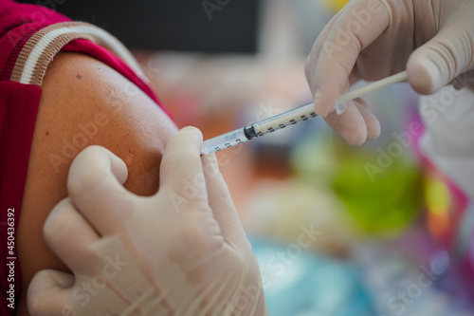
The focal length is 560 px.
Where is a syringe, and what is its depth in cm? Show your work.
Position in the image: (290, 119)
Opposite edges: (201, 151), (406, 75)
Span in the image = √((406 - 201)² + (151 - 75)²) = 219 px
Actual span ≈ 10.5 cm
Depth = focal length · actual span / span in the image = 560 · 10.5 / 219 = 26.8 cm
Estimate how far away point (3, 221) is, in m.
0.233
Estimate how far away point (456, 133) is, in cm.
35.6
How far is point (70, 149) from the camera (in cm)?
24.0
